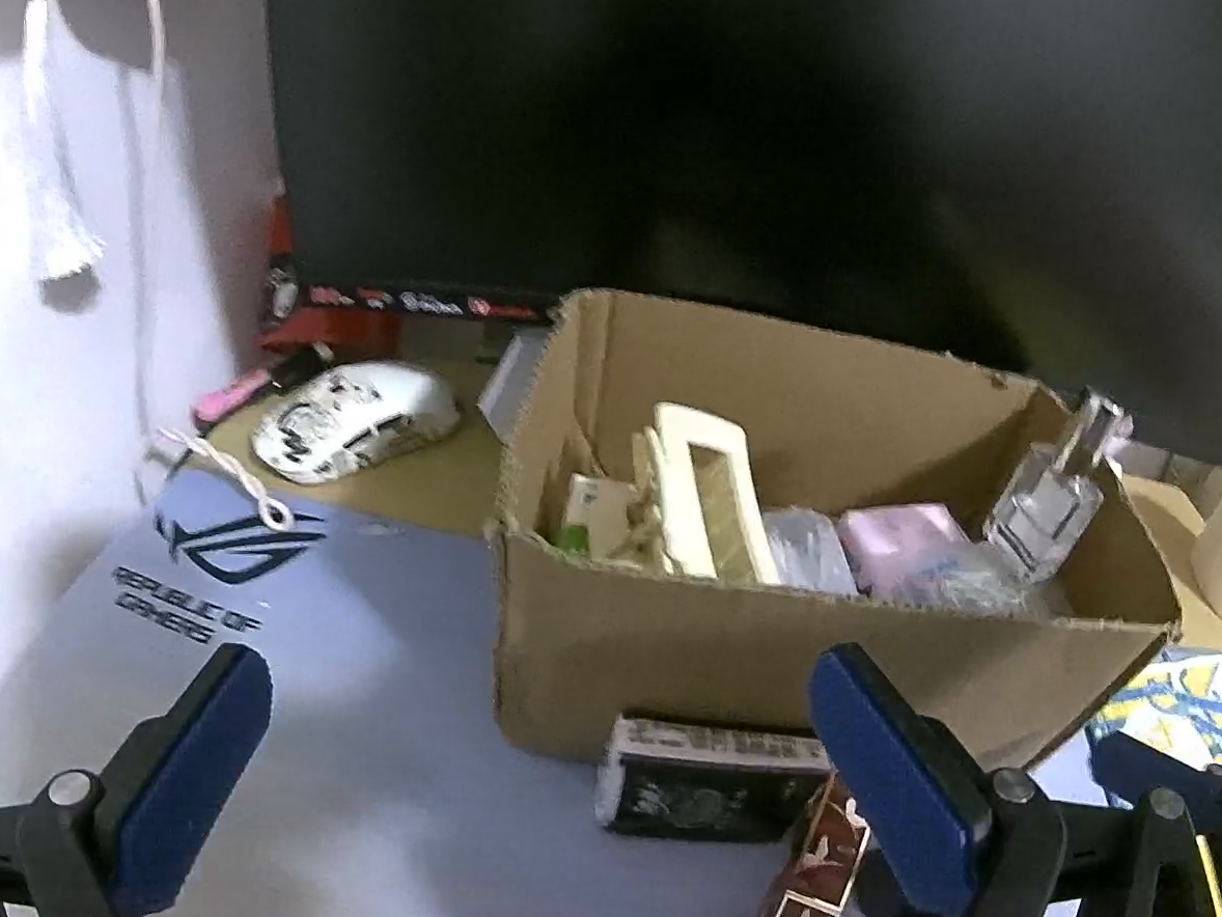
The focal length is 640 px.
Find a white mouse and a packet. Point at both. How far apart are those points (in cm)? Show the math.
White mouse: at (353, 413), depth ≈ 32.1 cm
Packet: at (706, 775), depth ≈ 16.1 cm
Gap across the image ≈ 18.3 cm
Depth gap = 32.1 - 16.1 = 16.0 cm
Straight-line distance = sqrt(gap across the image^2 + depth gap^2) = sqrt(18.3^2 + 16.0^2) = 24.3 cm
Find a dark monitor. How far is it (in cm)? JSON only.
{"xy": [757, 45], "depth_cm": 18.3}
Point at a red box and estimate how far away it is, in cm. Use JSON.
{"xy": [810, 885], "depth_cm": 14.8}
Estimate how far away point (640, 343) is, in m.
0.270
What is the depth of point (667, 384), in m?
0.280
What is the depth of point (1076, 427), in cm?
16.3
